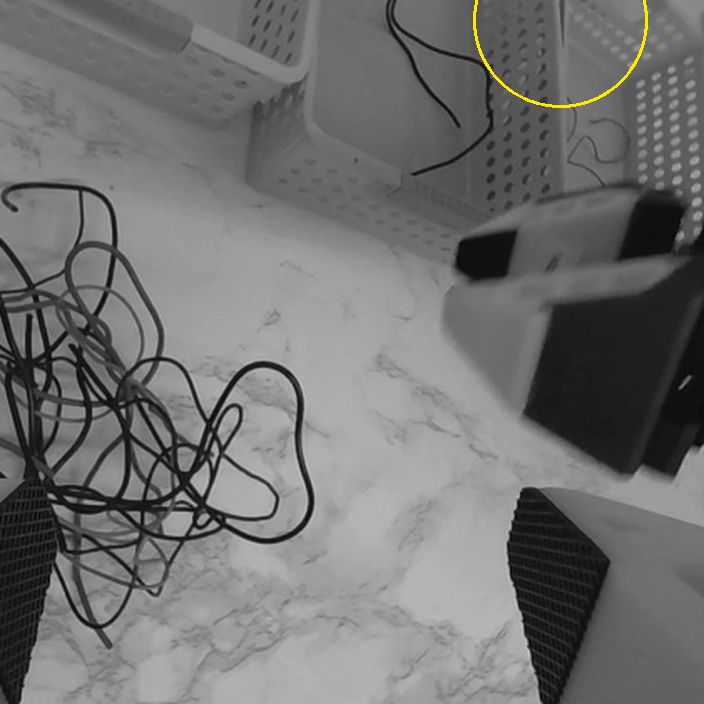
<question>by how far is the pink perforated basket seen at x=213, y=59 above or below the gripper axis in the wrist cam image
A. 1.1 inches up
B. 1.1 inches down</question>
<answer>A</answer>
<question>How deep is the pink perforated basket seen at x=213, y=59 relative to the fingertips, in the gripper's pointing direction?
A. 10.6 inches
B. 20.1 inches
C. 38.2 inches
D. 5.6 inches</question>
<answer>A</answer>
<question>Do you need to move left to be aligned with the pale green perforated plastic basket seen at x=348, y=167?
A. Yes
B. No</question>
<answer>B</answer>
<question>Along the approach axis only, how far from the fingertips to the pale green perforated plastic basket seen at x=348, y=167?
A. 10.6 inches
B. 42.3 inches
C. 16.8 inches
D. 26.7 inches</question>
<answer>A</answer>
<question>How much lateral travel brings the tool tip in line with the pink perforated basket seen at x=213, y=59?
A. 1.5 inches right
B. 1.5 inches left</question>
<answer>B</answer>
